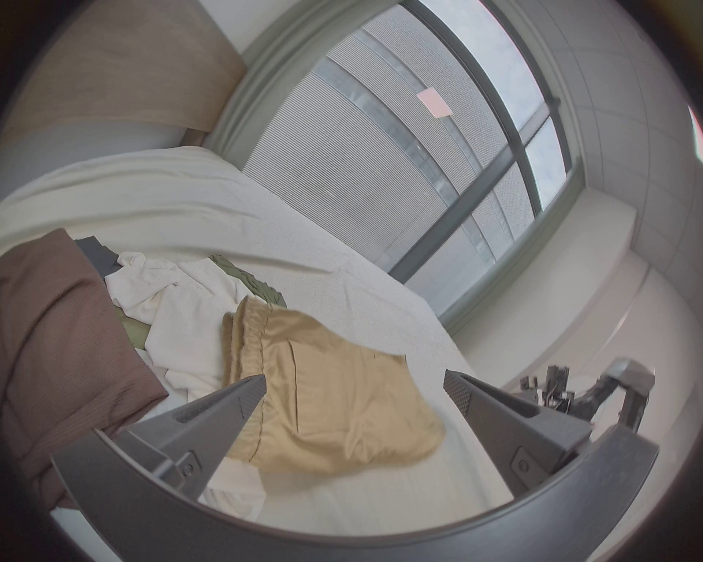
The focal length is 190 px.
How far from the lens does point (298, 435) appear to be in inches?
6.00

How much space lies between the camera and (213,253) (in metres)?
0.320

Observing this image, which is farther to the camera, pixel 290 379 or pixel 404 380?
pixel 404 380

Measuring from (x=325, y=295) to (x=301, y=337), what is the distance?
0.256 metres

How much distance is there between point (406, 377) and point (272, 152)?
4.084 ft

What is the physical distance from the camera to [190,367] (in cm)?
14.4

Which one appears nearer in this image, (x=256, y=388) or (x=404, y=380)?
(x=256, y=388)

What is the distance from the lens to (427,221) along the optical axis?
1395 millimetres

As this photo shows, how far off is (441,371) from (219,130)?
4.997ft

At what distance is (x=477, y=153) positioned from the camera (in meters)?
1.131

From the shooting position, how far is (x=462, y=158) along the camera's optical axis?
114.9 centimetres

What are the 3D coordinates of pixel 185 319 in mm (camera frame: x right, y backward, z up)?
(-190, -173, -44)

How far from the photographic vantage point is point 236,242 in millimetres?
399

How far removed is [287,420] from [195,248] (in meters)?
0.329

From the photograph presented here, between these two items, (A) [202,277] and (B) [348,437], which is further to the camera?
(A) [202,277]

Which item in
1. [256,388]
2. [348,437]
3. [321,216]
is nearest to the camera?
[256,388]

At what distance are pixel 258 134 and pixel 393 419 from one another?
1.238m

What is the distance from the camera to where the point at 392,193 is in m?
1.217

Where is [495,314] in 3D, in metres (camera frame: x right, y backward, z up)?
(1.537, -1.693, -0.347)

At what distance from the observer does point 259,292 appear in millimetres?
304

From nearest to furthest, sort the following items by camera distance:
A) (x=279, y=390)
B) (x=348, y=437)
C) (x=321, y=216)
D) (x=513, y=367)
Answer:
(x=279, y=390) → (x=348, y=437) → (x=321, y=216) → (x=513, y=367)

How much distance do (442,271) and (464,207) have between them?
22.37 inches

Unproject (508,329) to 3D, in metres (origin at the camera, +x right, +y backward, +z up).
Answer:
(1.593, -1.539, -0.482)
